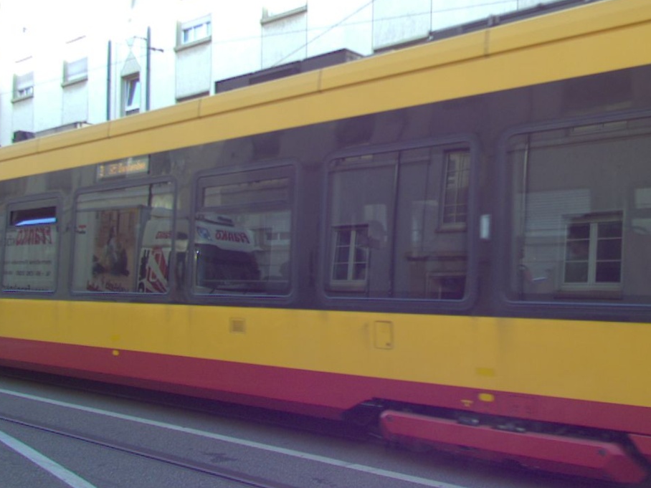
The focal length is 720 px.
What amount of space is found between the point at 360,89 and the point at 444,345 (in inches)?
86.8

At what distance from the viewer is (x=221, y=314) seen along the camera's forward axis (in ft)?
22.6

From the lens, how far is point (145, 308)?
772 centimetres

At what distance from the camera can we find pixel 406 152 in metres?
5.59

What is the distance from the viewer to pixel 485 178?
7716mm

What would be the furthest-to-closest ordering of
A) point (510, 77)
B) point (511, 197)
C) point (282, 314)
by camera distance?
point (511, 197) → point (282, 314) → point (510, 77)

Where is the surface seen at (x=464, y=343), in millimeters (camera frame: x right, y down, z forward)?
(1009, 703, 5118)

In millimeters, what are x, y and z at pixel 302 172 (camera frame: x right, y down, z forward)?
(-192, -610, 6308)

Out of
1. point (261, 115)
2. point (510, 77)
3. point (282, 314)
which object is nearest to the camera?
point (510, 77)

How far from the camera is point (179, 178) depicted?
760 centimetres

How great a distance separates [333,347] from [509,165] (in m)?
2.84

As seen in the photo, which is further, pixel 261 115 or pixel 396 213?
pixel 261 115

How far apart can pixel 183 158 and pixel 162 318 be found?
1.62 meters

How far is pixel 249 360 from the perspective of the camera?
21.7ft

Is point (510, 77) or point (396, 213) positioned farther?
point (396, 213)

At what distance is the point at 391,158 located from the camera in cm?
571

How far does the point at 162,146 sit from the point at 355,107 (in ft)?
8.77

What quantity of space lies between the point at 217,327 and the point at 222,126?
1.91 m

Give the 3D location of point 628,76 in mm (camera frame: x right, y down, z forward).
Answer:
(1987, -1069, 4586)

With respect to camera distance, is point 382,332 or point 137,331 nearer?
point 382,332

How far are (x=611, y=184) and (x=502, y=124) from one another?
0.92 metres

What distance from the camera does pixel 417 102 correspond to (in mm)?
5561

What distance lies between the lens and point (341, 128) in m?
6.10
